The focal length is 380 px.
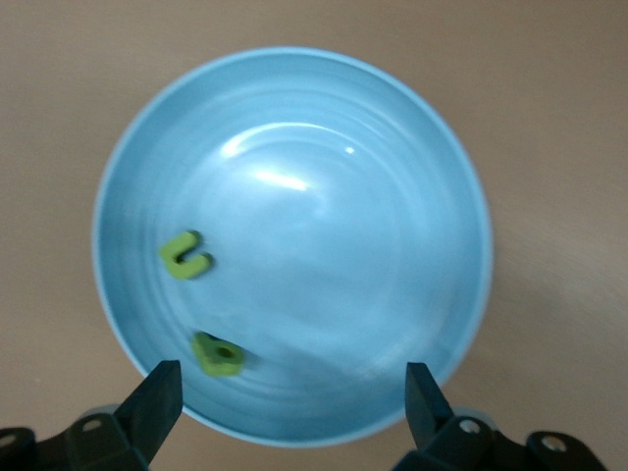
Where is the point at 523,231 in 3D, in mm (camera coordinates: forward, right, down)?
(199, 109, -5)

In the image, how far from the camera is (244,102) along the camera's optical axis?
0.194 metres

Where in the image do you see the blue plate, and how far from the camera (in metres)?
(323,245), 0.205 metres

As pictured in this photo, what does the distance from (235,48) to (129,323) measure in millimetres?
161

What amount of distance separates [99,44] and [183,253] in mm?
128

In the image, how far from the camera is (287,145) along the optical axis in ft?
0.658

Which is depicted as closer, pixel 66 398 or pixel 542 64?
pixel 542 64

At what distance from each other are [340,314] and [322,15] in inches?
6.30

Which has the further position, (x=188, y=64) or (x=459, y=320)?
(x=188, y=64)

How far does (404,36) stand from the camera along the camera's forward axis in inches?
7.73

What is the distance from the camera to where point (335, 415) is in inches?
7.92

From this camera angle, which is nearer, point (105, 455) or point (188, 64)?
point (105, 455)

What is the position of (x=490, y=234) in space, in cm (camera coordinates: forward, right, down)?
(20.1, 9.2, -0.3)

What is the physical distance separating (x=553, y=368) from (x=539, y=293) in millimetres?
42

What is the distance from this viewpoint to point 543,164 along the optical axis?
19.5 cm

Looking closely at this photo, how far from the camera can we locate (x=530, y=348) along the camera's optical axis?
20.5 centimetres

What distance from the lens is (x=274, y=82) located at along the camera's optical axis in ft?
0.620

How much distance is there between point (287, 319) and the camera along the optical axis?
0.694ft
